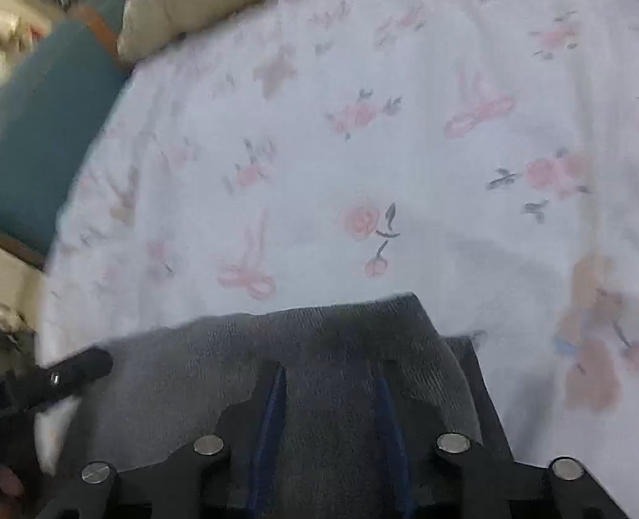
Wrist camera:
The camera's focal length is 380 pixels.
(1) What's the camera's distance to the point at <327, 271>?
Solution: 21.5 centimeters
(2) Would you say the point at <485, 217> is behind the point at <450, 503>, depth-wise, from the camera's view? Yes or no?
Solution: yes
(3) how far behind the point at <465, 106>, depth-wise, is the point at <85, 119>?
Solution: 28.1 centimeters
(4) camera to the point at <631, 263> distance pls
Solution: 12.7 centimeters
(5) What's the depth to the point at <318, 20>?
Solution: 34.4 centimeters
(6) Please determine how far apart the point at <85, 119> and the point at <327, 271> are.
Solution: 51.4 centimeters
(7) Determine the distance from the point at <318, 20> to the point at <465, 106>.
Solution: 22.4 centimeters
